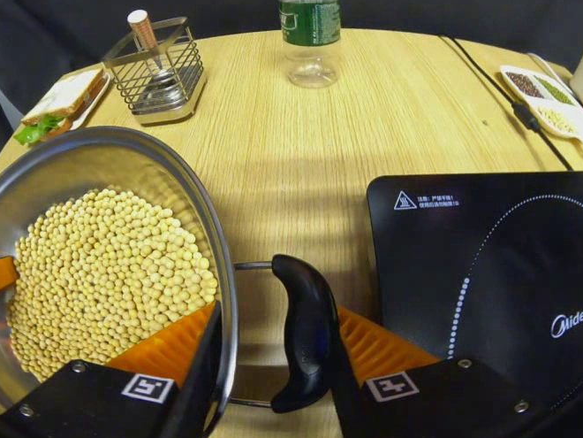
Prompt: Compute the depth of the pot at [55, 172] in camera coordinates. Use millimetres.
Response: The pot at [55, 172] sits about 168 millimetres away.

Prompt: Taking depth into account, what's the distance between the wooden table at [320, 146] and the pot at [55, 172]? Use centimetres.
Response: About 22.5 centimetres.

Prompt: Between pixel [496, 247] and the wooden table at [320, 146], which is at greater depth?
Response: The wooden table at [320, 146] is more distant.

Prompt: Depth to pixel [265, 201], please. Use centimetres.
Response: It's roughly 22.2 centimetres from the lens.

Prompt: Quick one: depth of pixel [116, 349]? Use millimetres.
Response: 148 millimetres or so.

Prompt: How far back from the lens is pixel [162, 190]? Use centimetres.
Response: The depth is 16.9 centimetres.

